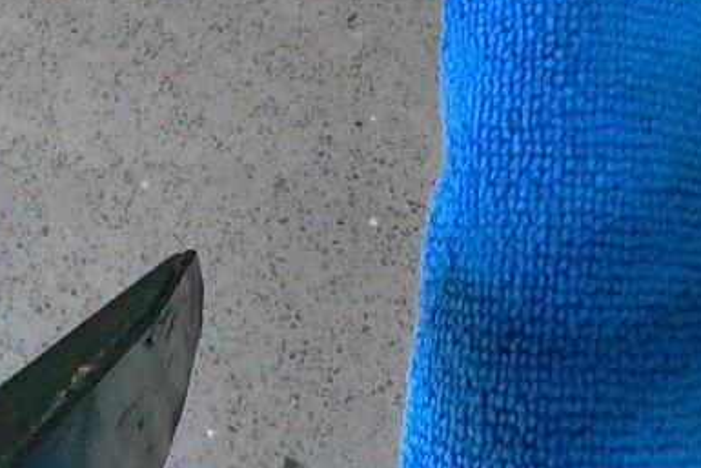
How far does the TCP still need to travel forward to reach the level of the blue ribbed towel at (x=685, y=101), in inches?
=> 0.7 in
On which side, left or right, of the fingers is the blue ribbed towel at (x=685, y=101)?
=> right
